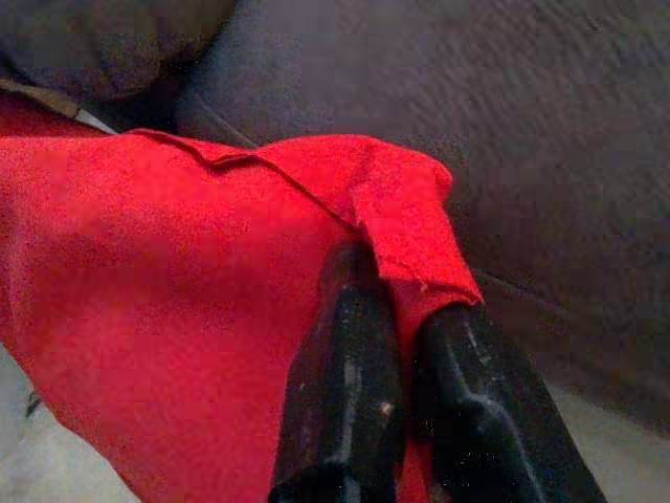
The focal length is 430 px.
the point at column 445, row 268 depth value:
0.07 m
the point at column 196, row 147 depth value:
0.14 m
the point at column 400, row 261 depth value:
0.07 m
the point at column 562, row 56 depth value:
0.11 m
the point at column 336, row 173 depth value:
0.11 m
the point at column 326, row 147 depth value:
0.12 m
